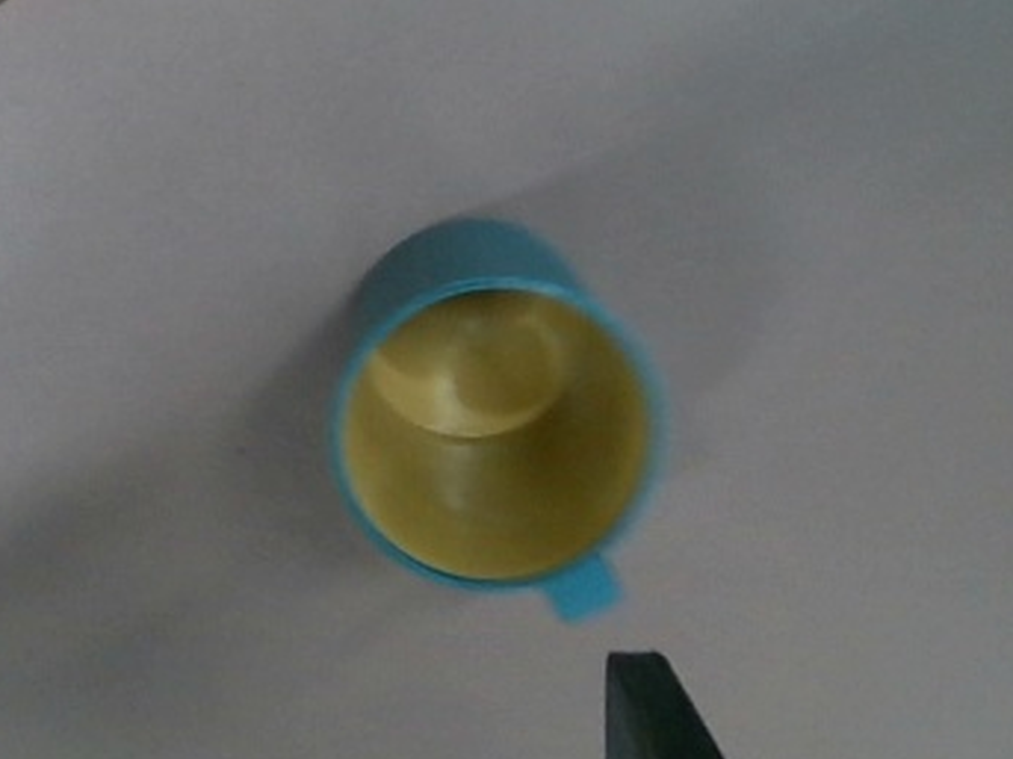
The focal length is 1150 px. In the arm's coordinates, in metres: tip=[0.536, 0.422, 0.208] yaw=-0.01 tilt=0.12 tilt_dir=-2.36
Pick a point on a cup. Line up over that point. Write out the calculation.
Cup: pixel (500, 426)
Where the gripper would land: (356, 330)
Offset right in the picture ≈ 0.044 m
Offset up in the picture ≈ -0.032 m
Picture right, in the arm's axes = (cos(yaw), sin(yaw)) = (cos(-0.01), sin(-0.01)) = (1.000, -0.010)
Picture up, in the arm's axes = (-sin(yaw), cos(yaw)) = (0.010, 1.000)
Move = offset right × picture right + offset up × picture up = 0.044 × (1.000, -0.010) + (-0.032) × (0.010, 1.000) = (0.044, -0.032) m
Target = tip + move = (0.536, 0.422) + (0.044, -0.032) = (0.580, 0.390) m
Length of the move = √(0.044² + (-0.032)²) = 0.054 m
Already lined up (within 0.02 m)? 0.054 ≥ 0.02, so no
